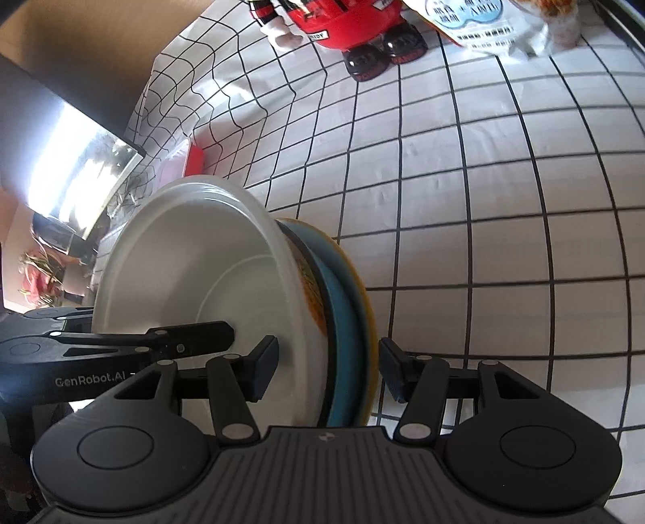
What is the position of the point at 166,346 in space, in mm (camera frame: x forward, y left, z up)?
(126, 76, -35)

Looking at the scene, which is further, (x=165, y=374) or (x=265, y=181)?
(x=265, y=181)

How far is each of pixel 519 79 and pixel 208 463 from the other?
10.81 inches

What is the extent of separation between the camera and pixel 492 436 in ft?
0.162

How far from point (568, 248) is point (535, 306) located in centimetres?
3.8

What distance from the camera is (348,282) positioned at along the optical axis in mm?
106

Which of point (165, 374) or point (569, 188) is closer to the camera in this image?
point (165, 374)

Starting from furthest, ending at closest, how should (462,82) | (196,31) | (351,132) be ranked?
(196,31) > (351,132) > (462,82)

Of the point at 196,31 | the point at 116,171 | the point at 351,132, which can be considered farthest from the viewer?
the point at 116,171

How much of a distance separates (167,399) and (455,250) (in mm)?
160

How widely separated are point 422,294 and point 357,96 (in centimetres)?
20.7

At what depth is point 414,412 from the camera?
0.062 metres

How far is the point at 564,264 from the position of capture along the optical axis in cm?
12.2

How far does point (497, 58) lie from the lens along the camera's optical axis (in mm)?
172

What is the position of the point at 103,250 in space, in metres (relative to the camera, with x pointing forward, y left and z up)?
(0.633, 0.588, 0.057)

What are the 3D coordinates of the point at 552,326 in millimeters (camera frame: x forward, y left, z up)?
(119, -115, -28)

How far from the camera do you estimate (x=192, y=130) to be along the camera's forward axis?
41.3 centimetres

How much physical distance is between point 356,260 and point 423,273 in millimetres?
50

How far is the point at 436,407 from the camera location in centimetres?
6.3

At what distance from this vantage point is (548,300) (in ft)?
0.406

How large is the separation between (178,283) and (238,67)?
324 millimetres

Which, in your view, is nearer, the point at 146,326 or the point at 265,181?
the point at 146,326

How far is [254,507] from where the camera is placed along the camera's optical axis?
0.036 m
